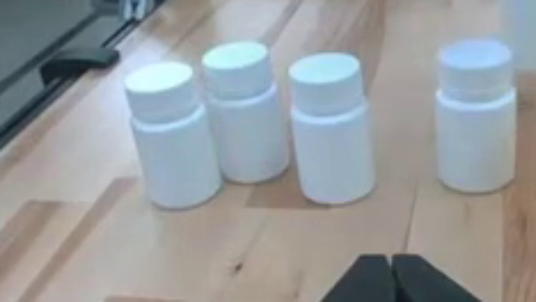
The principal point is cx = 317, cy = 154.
so where's the bottle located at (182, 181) relative to the camera? x, y, z please, in cm, axes x right, y down, z forward.
-7.4, 1.4, 39.2
